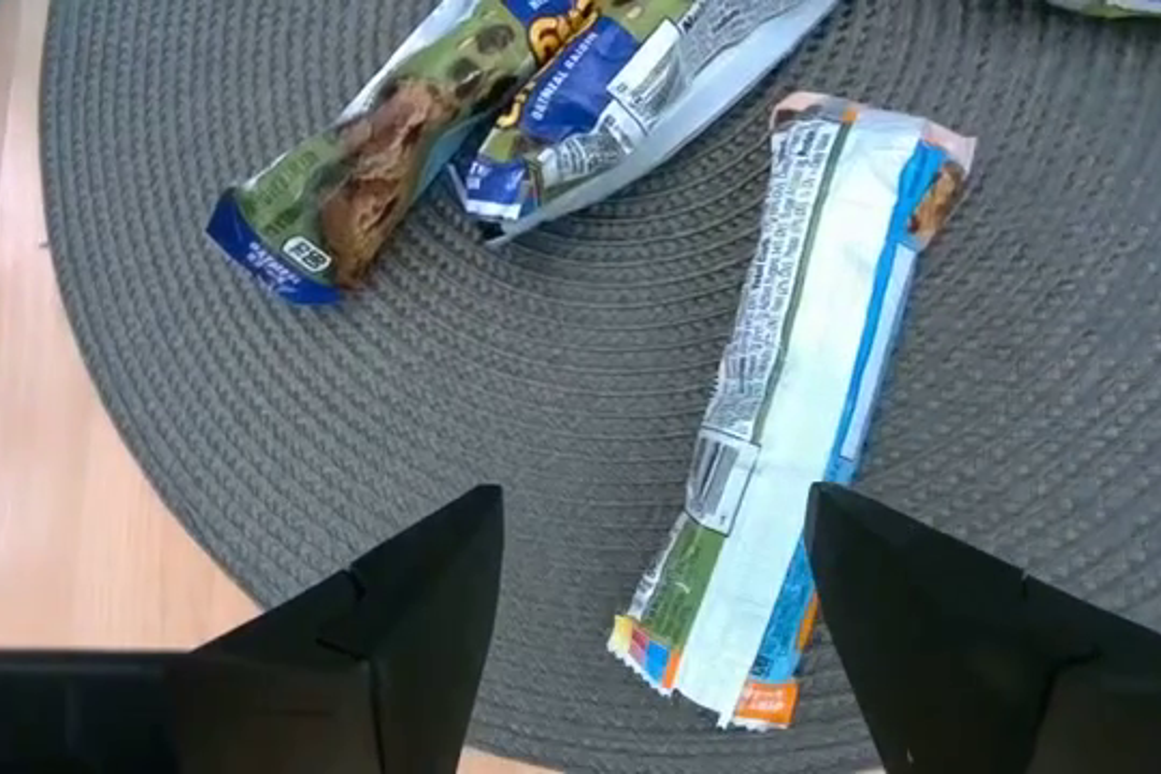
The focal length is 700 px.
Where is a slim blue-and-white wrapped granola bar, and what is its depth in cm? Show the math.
Position in the image: (805, 388)
Endpoints: (694, 702), (882, 109)
Size in pixels = √((882 − 694)² + (702 − 109)²) = 622 px
True size ≈ 12.9 cm
Depth = focal length × true size ÷ size in pixels = 700 × 12.9 ÷ 622 = 14.5 cm
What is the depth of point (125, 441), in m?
0.196
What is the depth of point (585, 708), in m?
0.160
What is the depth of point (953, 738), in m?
0.067
